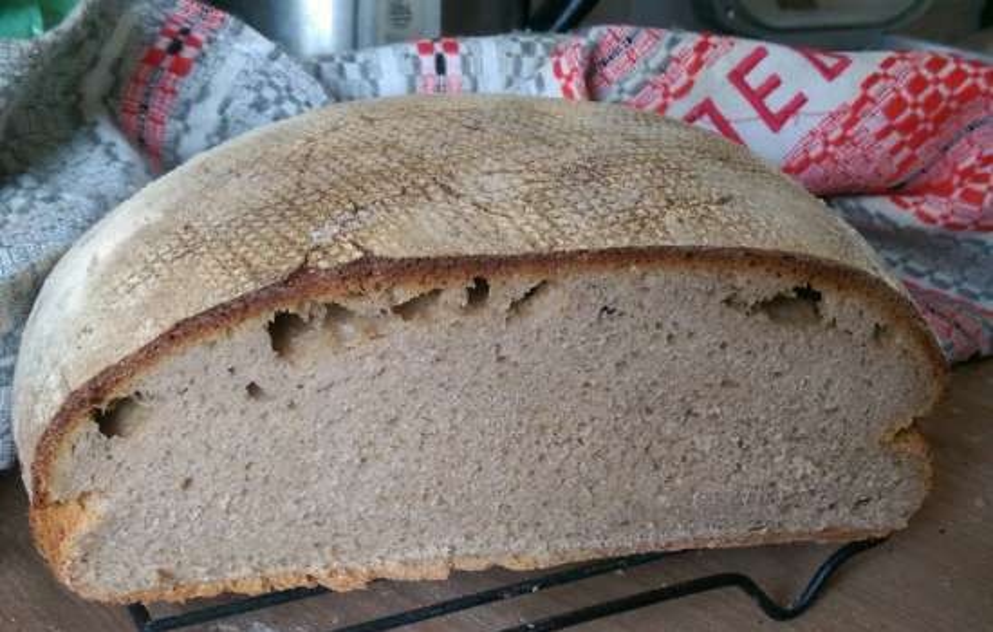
A ruler laid along the loaf of bread seen at (463, 356) would read about 24.0 cm.
Judging by eye, the loaf of bread seen at (463, 356) is 44.2 cm from the camera.
